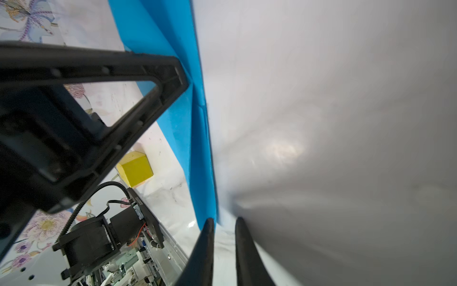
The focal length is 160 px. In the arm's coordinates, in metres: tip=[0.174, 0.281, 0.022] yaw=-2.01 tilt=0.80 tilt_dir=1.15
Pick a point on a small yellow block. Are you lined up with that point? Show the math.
Small yellow block: pixel (134, 167)
Spot straight below the gripper: (233, 215)
Error right in the picture ≈ -0.147 m
Error up in the picture ≈ -0.036 m, ignoring height (the point only appears above the landing spot because of the viewpoint)
Picture right, in the arm's axes = (cos(yaw), sin(yaw)) = (cos(-2.01), sin(-2.01)) = (-0.425, -0.905)
Picture up, in the arm's axes = (-sin(yaw), cos(yaw)) = (0.905, -0.425)
Move = error right × picture right + error up × picture up = -0.147 × (-0.425, -0.905) + (-0.036) × (0.905, -0.425) = (0.030, 0.148) m
Goal = tip + move = (0.174, 0.281) + (0.030, 0.148) = (0.204, 0.429) m
Distance to move = √(0.030² + 0.148²) = 0.151 m
Lined up (within 0.02 m)? 0.151 ≥ 0.02, so no
